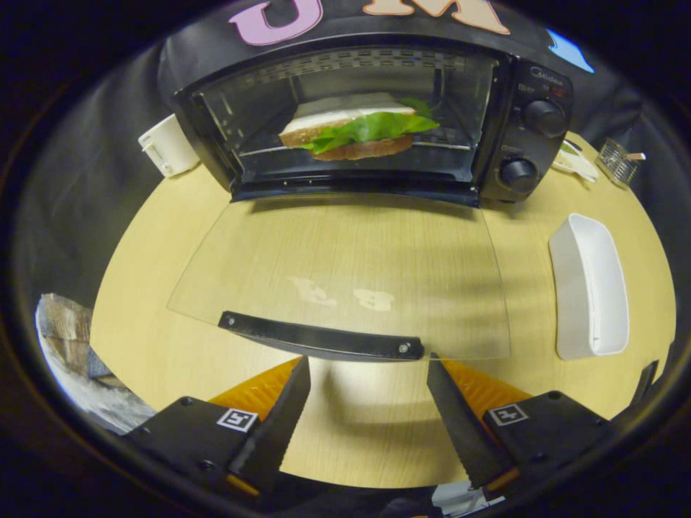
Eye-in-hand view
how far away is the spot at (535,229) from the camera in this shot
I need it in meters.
0.189 m or so.

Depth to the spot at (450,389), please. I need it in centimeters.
Its depth is about 9.1 cm.

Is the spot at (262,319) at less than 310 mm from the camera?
yes

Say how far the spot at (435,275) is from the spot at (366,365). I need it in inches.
Just about 4.1 in.

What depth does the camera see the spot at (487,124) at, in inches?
5.0 in or so.

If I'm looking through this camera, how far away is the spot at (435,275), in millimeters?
Maybe 193 mm.

